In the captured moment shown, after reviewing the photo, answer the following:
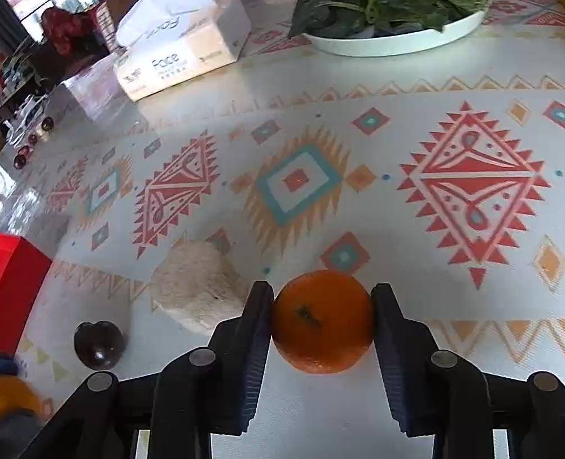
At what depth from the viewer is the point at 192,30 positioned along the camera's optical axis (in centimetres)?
28.7

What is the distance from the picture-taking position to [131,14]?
309 mm

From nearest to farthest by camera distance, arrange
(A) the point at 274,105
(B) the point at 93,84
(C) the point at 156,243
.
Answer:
(C) the point at 156,243 < (A) the point at 274,105 < (B) the point at 93,84

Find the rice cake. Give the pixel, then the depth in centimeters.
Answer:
(200,284), 13.2 centimeters

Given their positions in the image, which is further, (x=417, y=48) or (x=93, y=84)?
(x=93, y=84)

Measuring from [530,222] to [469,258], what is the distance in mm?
33

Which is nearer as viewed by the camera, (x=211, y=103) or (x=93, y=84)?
(x=211, y=103)

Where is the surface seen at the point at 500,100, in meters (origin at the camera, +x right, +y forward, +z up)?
(0.126, 0.162, 0.074)

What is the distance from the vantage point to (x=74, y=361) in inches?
7.05

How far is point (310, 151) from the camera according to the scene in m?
0.198

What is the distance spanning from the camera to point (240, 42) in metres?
0.324

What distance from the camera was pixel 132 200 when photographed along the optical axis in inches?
9.69

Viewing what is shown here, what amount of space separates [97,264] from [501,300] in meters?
0.240

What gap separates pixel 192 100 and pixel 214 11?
9.3 centimetres

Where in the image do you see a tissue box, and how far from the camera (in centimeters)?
(180, 49), 30.2 centimeters

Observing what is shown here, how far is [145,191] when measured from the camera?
24.6 cm

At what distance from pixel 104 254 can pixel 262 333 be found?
173 millimetres

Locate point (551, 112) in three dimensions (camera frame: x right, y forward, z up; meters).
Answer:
(0.149, 0.143, 0.064)

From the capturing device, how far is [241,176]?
0.209 metres
